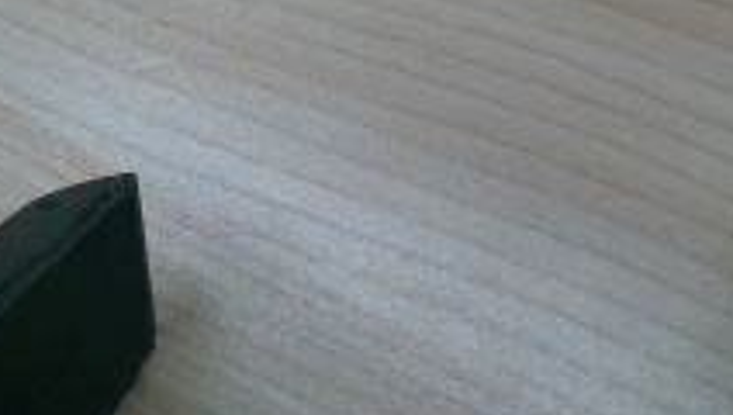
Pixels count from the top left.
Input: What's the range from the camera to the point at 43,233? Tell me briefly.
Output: In this image, the depth of the point at 43,233 is roughly 0.073 meters.
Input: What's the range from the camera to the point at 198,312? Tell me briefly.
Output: In this image, the depth of the point at 198,312 is roughly 0.104 meters.
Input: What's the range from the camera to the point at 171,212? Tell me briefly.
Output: In this image, the depth of the point at 171,212 is roughly 0.110 meters.
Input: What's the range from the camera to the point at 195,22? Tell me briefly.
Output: In this image, the depth of the point at 195,22 is roughly 0.123 meters.
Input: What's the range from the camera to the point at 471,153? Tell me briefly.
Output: In this image, the depth of the point at 471,153 is roughly 0.110 meters.
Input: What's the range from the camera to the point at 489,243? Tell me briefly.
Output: In this image, the depth of the point at 489,243 is roughly 0.104 meters.
